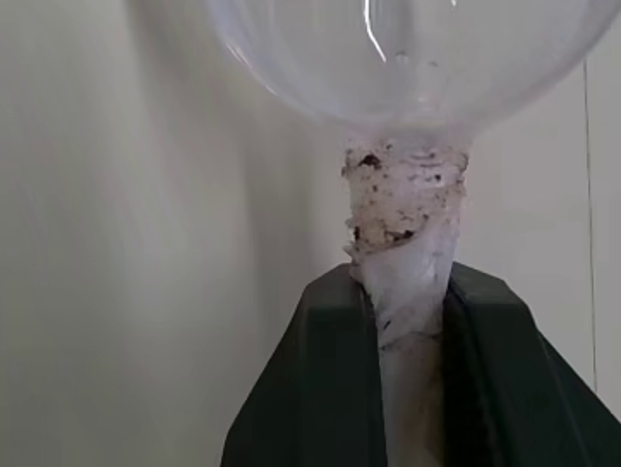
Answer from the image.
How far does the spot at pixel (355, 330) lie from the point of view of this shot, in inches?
2.9 in
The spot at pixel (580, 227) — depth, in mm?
214 mm
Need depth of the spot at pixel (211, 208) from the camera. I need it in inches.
4.2 in
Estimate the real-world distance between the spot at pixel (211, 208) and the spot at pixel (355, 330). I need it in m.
0.041 m
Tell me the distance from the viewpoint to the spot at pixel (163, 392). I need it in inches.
3.9 in
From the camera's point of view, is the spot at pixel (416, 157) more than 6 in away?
no
